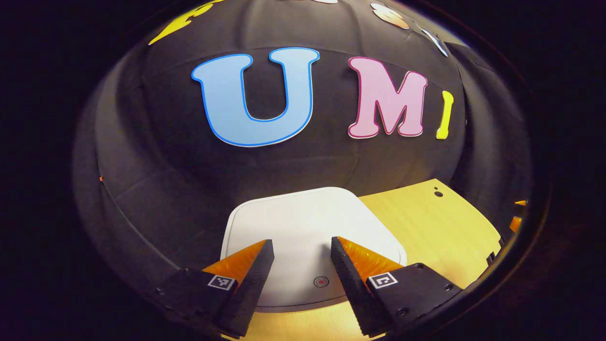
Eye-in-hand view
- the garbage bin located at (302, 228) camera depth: 18cm
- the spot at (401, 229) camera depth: 46cm
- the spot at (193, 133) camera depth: 34cm
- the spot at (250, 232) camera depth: 18cm
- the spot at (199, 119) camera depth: 33cm
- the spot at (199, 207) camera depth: 48cm
